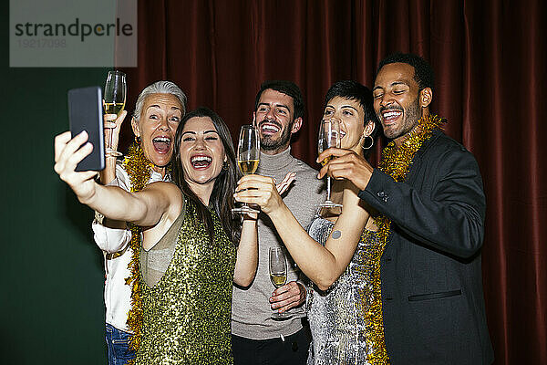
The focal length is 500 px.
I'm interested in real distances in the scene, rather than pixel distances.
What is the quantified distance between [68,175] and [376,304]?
4.08ft

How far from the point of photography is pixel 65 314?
3.49m

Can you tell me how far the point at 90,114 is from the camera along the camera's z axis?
3.71 ft

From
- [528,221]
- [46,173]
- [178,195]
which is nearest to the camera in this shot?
[178,195]

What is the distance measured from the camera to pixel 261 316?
2.38 m

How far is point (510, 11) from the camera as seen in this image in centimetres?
291

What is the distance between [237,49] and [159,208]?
5.96 feet

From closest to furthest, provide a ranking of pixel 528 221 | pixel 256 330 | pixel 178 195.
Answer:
pixel 178 195 < pixel 256 330 < pixel 528 221

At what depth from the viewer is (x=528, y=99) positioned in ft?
9.39

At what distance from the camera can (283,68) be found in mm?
3150

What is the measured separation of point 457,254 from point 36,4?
3.35 m

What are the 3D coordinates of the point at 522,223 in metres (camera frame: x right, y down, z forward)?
(1.43, 0.23, 2.86)

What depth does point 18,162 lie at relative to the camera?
358 centimetres

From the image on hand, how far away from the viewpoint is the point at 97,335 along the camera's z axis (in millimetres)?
3451

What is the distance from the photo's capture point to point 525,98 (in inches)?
113

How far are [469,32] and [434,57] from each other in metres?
0.24

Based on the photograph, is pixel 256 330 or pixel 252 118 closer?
pixel 256 330

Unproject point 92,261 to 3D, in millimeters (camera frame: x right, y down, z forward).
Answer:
(-1269, 553, 3488)

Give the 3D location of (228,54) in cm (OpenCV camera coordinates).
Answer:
(-29, -83, 321)

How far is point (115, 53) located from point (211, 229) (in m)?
1.93

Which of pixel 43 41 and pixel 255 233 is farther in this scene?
pixel 43 41

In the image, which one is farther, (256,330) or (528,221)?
(528,221)

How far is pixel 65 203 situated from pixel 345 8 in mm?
2338
